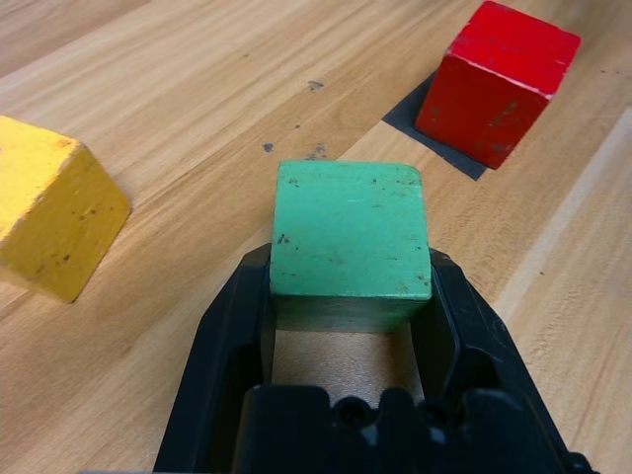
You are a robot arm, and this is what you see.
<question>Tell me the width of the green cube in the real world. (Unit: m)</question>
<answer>I'd estimate 0.038 m.</answer>
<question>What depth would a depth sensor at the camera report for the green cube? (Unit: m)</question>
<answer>Roughly 0.094 m from the viewpoint.</answer>
